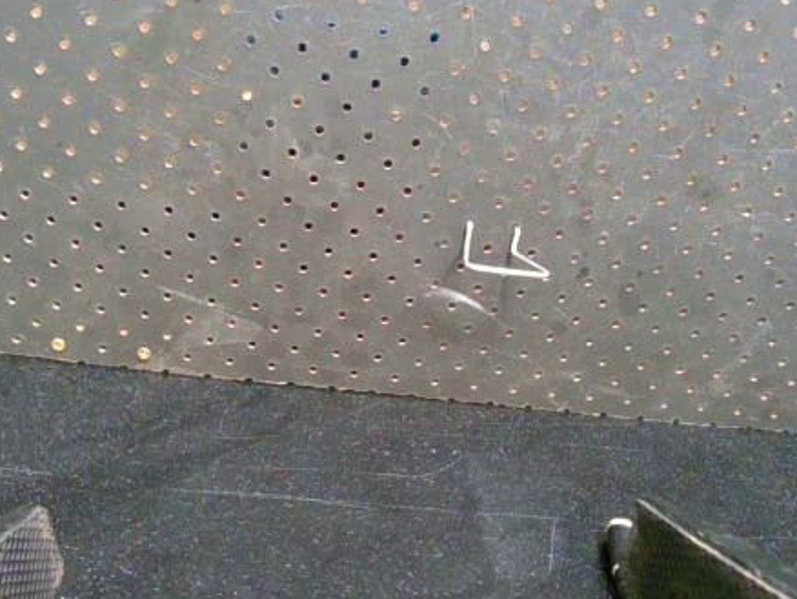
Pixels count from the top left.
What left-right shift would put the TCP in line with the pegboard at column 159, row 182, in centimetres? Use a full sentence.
The side offset from the fingertips to the pegboard at column 159, row 182 works out to 10.0 centimetres to the left.
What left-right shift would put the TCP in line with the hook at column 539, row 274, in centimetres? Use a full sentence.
The side offset from the fingertips to the hook at column 539, row 274 works out to 11.0 centimetres to the right.
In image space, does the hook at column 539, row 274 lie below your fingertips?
No.
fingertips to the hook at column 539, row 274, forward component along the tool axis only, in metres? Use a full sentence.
Looking down the gripper's axis, the fingertips are behind the hook at column 539, row 274 by 0.235 metres.
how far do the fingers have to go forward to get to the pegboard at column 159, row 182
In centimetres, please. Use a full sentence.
The forward offset of the pegboard at column 159, row 182 from the gripper's fingertips along the approach axis is 25.1 centimetres.
